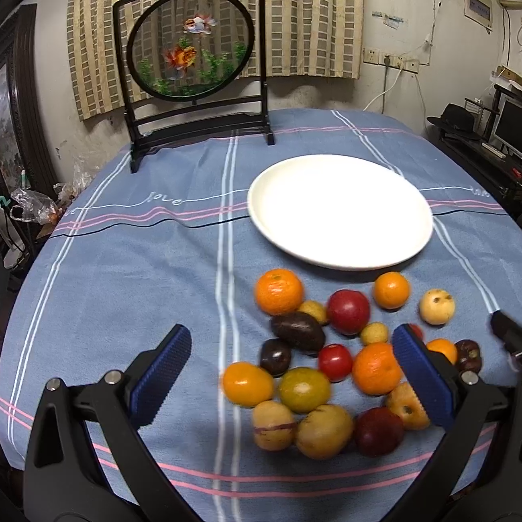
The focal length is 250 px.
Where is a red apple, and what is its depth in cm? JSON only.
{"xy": [348, 311], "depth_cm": 20.4}
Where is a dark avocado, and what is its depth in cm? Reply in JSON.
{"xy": [297, 330], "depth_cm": 18.7}
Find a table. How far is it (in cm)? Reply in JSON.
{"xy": [124, 274], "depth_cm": 26.4}
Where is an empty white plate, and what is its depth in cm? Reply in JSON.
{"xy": [339, 209], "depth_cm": 34.7}
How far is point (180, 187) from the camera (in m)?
0.400
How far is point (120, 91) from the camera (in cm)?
77.5
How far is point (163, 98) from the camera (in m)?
0.436
